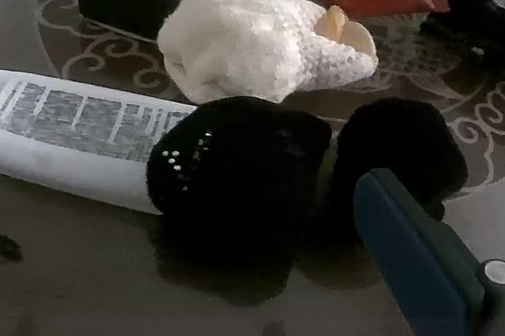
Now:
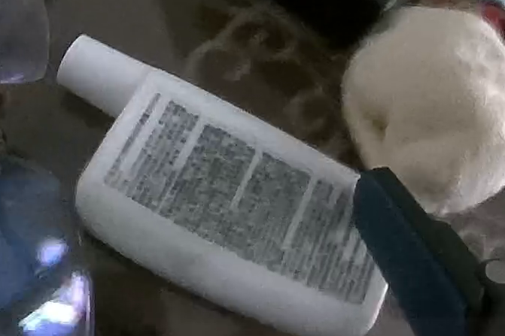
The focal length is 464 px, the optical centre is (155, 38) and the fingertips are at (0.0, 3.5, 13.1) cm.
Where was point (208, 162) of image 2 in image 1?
[54, 108]
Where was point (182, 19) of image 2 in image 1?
[58, 49]
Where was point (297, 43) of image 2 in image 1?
[138, 44]
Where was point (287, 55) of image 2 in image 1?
[132, 52]
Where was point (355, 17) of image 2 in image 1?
[156, 10]
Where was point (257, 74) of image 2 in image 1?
[109, 65]
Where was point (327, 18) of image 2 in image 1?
[142, 18]
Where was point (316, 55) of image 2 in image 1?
[151, 47]
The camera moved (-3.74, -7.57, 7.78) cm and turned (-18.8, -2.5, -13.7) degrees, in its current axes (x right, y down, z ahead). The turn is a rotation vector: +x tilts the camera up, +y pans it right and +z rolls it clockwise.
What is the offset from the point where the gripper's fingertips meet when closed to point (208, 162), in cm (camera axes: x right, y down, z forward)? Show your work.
Same point in image 1: (54, 108)
Lens distortion: small
With the camera's turn undone = (54, 108) rotated by (18.8, 2.5, 13.7) degrees = (78, -68)
Shift in y = -68 - 162 = -230 px
Pixels from centre = -68 - 38 = -106 px
Depth = (focal length * move down - pixels from centre * move ahead) / shift = (464 * (-7.57) - (-106) * 7.78) / (-230) = (-3512.48 - (-824.68)) / (-230) = -2687.8 / (-230) = 11.7 cm
Right of the camera = (x - centre x) * depth / focal length = (208 - 155) * 11.7 / 464 = 1.3 cm
Down from the camera = (y - centre y) * depth / focal length = (162 - 38) * 11.7 / 464 = 3.1 cm
Offset = (right, down, depth) - fingertips = (1.3, 3.1, 11.7) - (0.0, 3.5, 13.1) = (1.3, -0.4, -1.4) cm
Would the fingertips close on that exact spot? yes
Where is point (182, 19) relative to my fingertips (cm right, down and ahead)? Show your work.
Same point in image 1: (58, 49)
Lens distortion: small
With the camera's turn undone = (58, 49) rotated by (18.8, 2.5, 13.7) degrees = (93, -128)
Shift in y = -128 - 19 = -147 px
Pixels from centre = -128 - 38 = -166 px
Depth = (focal length * move down - pixels from centre * move ahead) / shift = (464 * (-7.57) - (-166) * 7.78) / (-147) = (-3512.48 - (-1291.48)) / (-147) = -2221 / (-147) = 15.1 cm
Right of the camera = (x - centre x) * depth / focal length = (182 - 155) * 15.1 / 464 = 0.9 cm
Down from the camera = (y - centre y) * depth / focal length = (19 - 38) * 15.1 / 464 = -0.6 cm
Offset = (right, down, depth) - fingertips = (0.9, -0.6, 15.1) - (0.0, 3.5, 13.1) = (0.9, -4.1, 2.0) cm
Would the fingertips close on that exact spot? no
